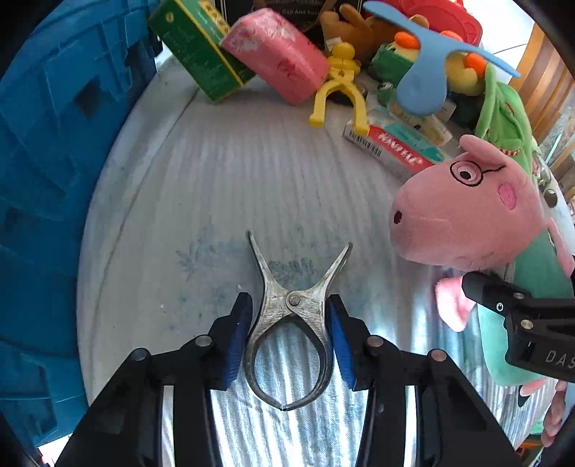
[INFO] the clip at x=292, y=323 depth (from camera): 11.7cm
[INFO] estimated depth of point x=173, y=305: 11.9cm
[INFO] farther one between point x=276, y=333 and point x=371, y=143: Point x=371, y=143
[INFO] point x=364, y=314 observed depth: 12.1cm
